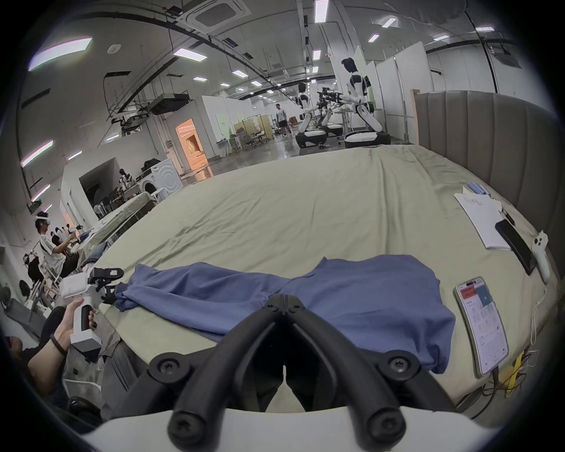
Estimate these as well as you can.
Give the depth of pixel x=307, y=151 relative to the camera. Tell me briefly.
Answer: Pixel x=307, y=151 has a depth from the camera of 3.421 m.
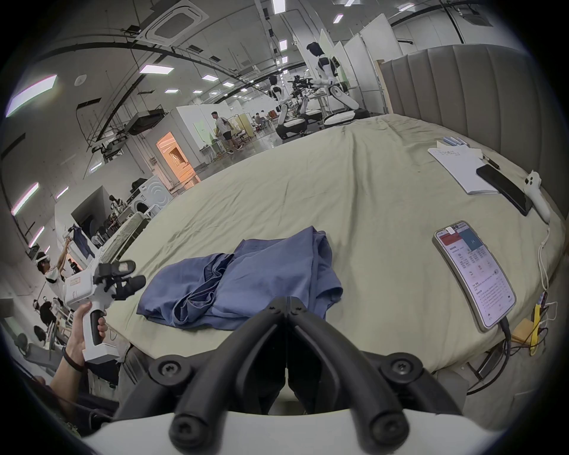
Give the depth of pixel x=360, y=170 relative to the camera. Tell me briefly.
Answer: Pixel x=360, y=170 has a depth from the camera of 0.380 m.
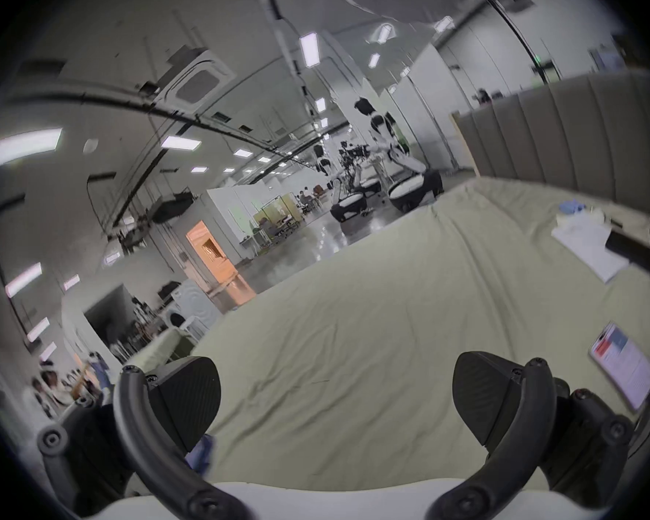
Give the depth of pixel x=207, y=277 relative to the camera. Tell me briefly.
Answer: Pixel x=207, y=277 has a depth from the camera of 7.501 m.
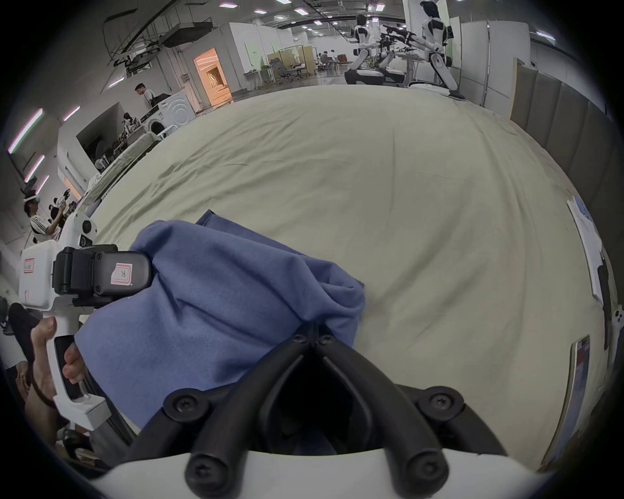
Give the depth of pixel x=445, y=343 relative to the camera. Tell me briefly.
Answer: Pixel x=445, y=343 has a depth from the camera of 0.089 m.
